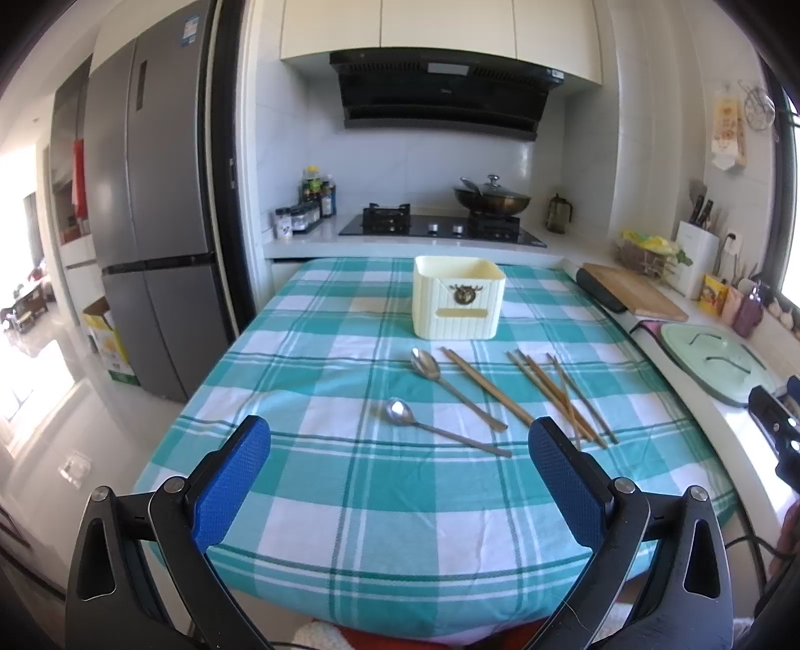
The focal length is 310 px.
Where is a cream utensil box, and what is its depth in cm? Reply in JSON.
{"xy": [456, 299], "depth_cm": 53.3}
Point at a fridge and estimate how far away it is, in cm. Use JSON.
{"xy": [165, 224], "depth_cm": 85.9}
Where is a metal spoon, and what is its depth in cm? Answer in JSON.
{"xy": [423, 362], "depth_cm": 48.9}
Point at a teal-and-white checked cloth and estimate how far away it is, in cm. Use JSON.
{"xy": [370, 524], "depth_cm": 27.1}
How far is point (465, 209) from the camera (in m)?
1.410
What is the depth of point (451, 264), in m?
0.626
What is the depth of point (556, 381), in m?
0.472
